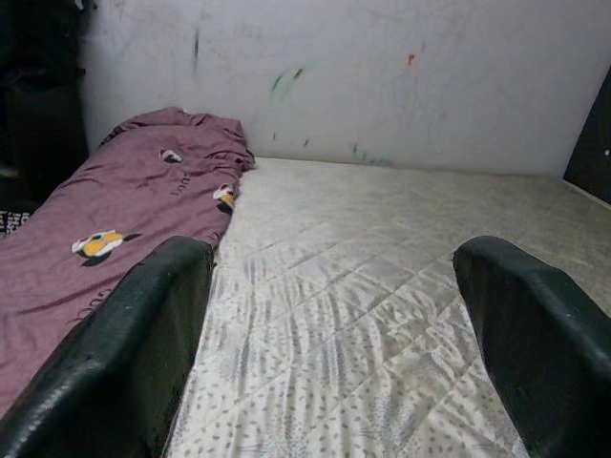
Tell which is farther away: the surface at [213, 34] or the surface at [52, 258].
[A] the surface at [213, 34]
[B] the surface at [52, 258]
A
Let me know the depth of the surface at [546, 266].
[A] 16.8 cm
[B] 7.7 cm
B
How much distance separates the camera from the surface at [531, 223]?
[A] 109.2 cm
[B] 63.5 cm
A
